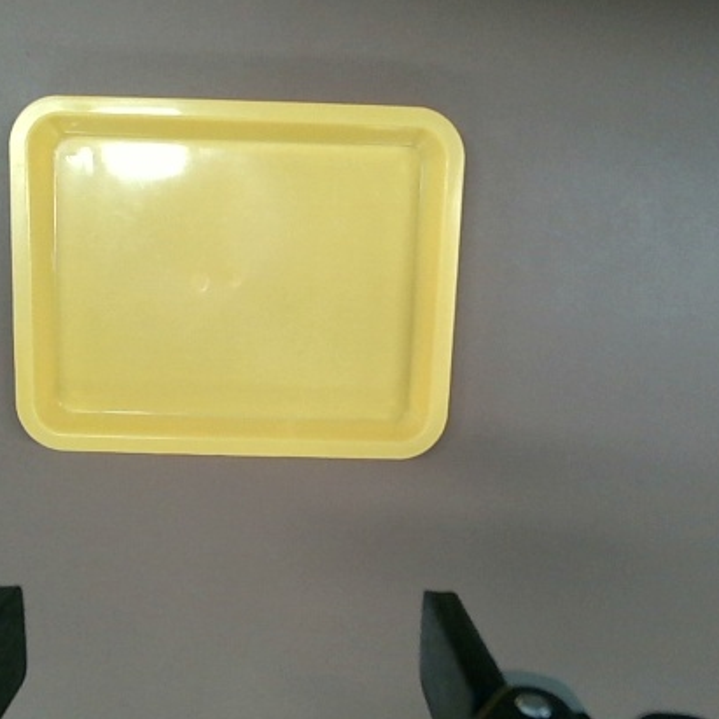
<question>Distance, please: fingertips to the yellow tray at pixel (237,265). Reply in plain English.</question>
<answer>The gap between the jaw tips and the yellow tray at pixel (237,265) is about 39.4cm.</answer>
